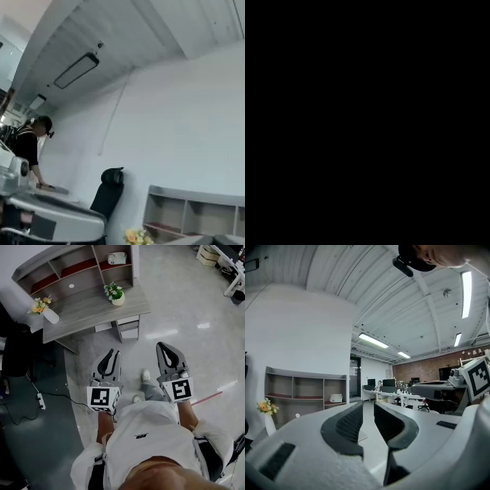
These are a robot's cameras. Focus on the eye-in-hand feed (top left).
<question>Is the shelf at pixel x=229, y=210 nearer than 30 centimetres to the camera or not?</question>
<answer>no</answer>
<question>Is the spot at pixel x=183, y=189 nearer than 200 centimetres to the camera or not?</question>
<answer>yes</answer>
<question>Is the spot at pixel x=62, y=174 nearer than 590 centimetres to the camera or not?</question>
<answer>yes</answer>
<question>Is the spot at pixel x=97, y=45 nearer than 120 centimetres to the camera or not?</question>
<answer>no</answer>
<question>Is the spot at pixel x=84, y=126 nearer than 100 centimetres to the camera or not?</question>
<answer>no</answer>
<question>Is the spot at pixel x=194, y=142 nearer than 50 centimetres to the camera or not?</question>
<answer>no</answer>
